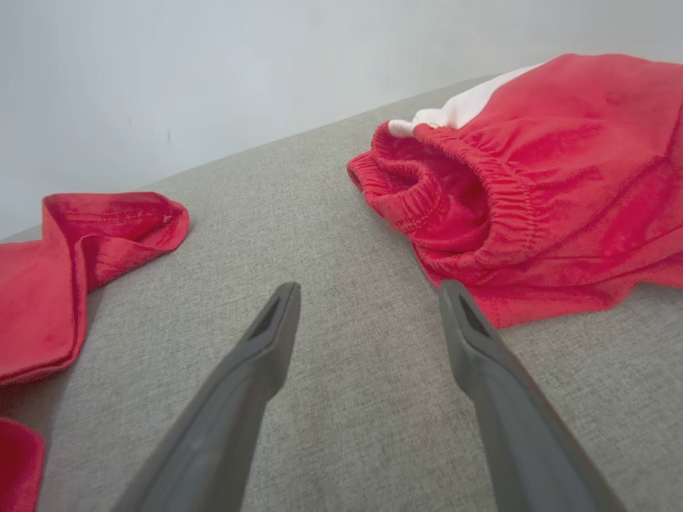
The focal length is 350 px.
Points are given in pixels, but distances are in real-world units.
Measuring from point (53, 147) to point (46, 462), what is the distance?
47.5 centimetres

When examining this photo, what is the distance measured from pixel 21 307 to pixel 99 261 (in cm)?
4.3

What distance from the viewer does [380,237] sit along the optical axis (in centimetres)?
18.1

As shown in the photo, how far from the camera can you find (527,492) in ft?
0.17

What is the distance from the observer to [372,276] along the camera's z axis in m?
0.16

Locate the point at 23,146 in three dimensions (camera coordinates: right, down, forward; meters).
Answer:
(-0.390, -0.134, 0.472)

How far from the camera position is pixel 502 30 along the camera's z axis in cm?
45.9

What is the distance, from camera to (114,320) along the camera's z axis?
0.19 metres

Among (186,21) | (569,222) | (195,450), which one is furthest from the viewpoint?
(186,21)

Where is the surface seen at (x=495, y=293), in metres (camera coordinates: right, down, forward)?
(0.058, 0.014, 0.126)

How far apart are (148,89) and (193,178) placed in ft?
0.74

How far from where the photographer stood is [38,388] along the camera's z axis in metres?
0.16

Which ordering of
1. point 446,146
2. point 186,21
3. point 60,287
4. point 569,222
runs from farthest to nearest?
1. point 186,21
2. point 60,287
3. point 446,146
4. point 569,222

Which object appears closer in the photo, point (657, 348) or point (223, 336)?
point (657, 348)

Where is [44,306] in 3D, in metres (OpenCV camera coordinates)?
(-0.153, 0.027, 0.193)

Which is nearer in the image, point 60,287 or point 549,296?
point 549,296

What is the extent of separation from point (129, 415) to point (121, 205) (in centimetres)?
13.4

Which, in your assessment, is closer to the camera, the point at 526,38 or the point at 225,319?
the point at 225,319

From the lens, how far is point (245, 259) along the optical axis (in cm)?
19.8

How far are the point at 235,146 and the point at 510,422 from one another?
19.90 inches

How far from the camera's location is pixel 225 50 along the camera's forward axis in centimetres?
44.5

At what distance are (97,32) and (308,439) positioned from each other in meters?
0.50

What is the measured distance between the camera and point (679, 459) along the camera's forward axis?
82 mm
